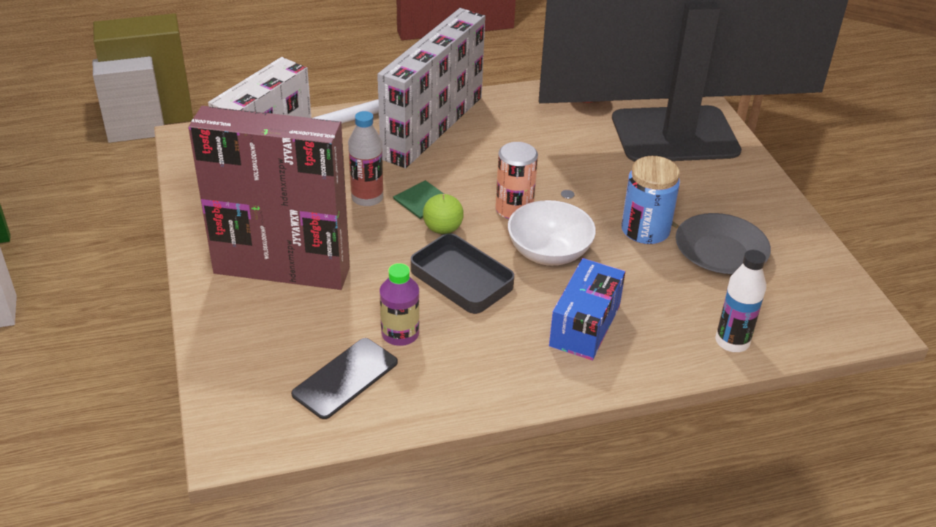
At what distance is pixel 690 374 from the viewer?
158.5 centimetres

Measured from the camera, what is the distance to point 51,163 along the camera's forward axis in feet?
11.243

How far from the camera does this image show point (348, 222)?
71.97 inches

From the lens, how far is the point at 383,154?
195.5cm

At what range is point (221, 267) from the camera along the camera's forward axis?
1709 millimetres

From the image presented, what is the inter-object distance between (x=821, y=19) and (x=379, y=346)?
994mm

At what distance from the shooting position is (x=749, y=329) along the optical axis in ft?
5.228

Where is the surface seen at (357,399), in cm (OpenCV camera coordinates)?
(-15.7, 19.3, 153.1)

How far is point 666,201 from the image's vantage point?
1.745m

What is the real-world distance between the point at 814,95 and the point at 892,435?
157.5cm

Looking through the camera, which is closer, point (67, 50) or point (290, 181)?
point (290, 181)

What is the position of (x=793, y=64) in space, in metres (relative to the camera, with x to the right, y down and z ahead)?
(0.596, -0.363, 1.974)

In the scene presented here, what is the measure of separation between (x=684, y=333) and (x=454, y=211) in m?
0.422

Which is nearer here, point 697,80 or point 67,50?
point 697,80

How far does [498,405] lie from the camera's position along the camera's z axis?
152.9 centimetres

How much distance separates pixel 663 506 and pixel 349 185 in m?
1.129

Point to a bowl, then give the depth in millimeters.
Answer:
(551, 232), 1813 millimeters

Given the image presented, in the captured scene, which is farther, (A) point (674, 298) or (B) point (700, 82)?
(B) point (700, 82)

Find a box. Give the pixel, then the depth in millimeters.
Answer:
[586, 309], 1576 millimeters
